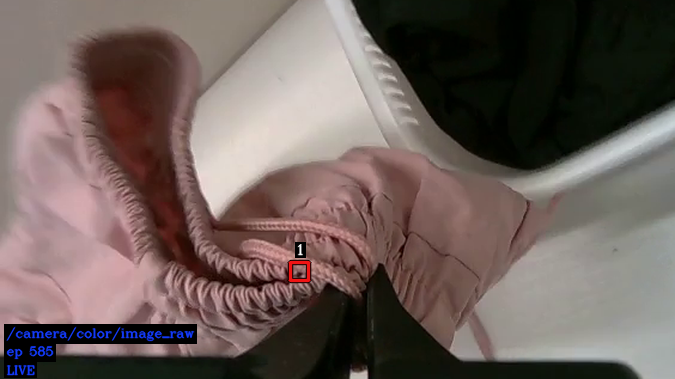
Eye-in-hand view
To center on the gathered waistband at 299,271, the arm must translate left.
